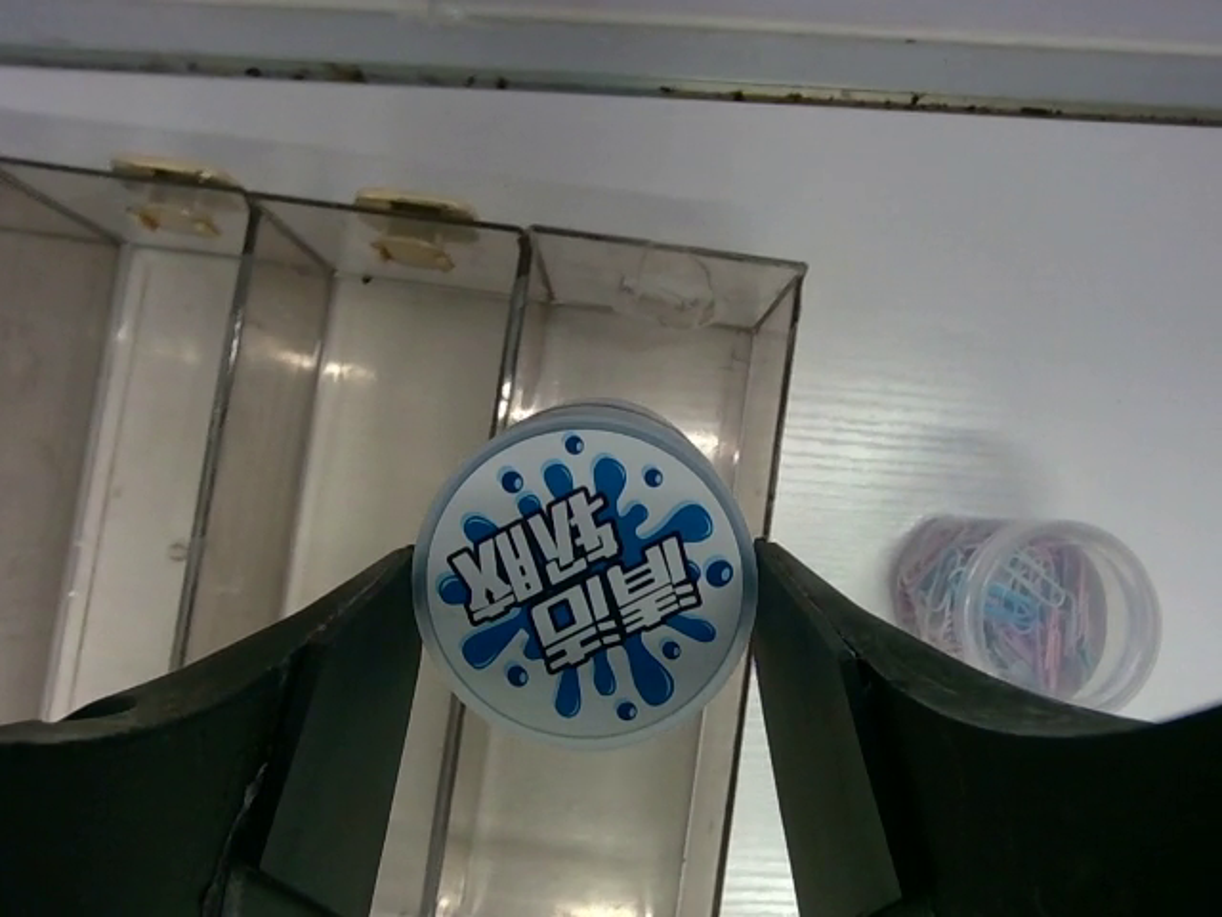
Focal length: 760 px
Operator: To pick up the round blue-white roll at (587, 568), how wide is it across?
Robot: Approximately 63 millimeters.
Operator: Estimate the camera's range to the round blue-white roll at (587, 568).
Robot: Approximately 139 millimeters.
